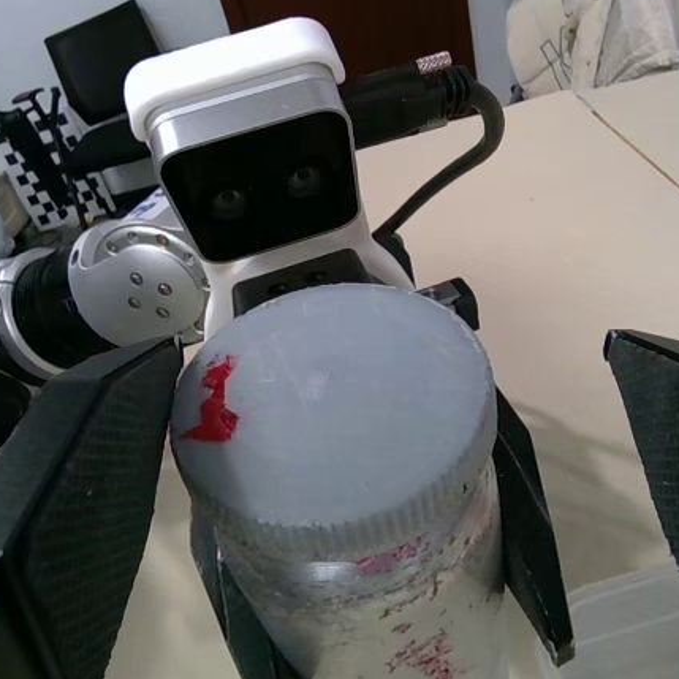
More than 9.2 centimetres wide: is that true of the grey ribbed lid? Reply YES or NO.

NO

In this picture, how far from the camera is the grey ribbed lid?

About 8.7 centimetres

